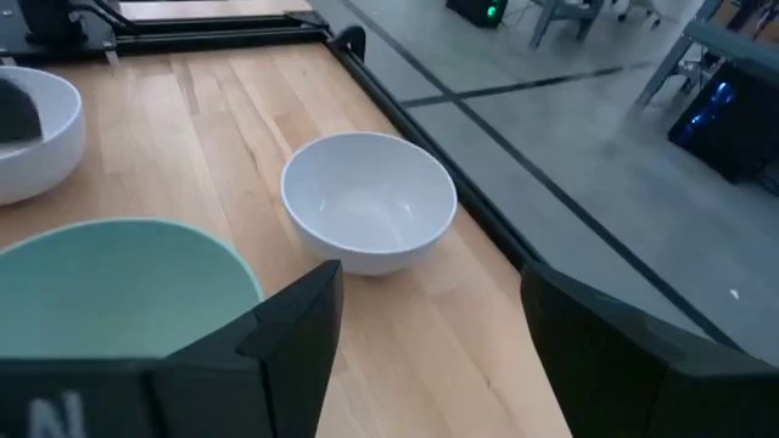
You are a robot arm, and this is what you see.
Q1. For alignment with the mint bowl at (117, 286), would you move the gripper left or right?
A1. left

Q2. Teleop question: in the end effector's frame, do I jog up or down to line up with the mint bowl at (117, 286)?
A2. Down.

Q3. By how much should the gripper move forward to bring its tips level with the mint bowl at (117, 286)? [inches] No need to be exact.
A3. About 5in.

